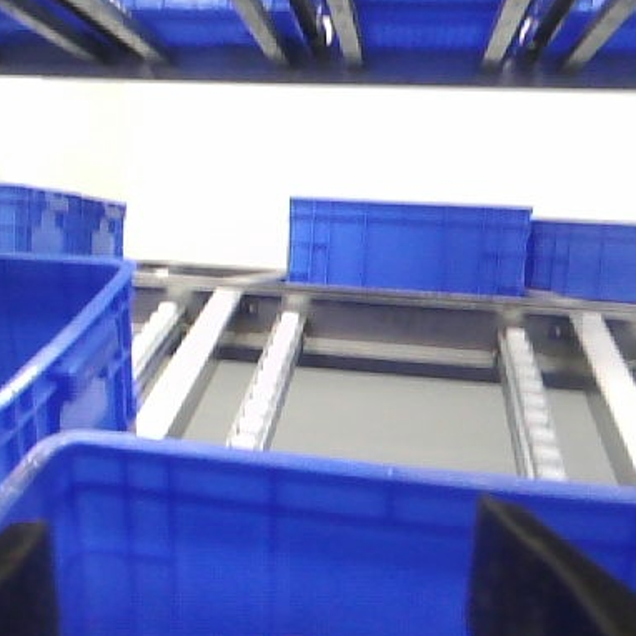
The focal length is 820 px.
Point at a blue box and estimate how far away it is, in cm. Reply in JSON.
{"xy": [373, 245], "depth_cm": 147.4}
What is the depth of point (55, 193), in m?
1.756
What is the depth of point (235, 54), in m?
2.071
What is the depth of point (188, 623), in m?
0.541
